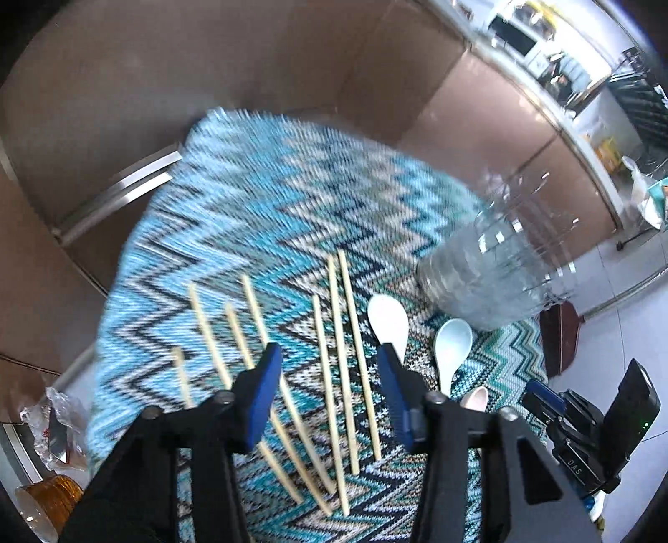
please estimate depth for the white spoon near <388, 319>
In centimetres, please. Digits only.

23.3

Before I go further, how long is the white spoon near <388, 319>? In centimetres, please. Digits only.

6.5

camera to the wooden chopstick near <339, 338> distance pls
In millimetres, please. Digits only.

212

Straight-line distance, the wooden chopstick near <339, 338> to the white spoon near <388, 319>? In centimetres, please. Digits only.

5.2

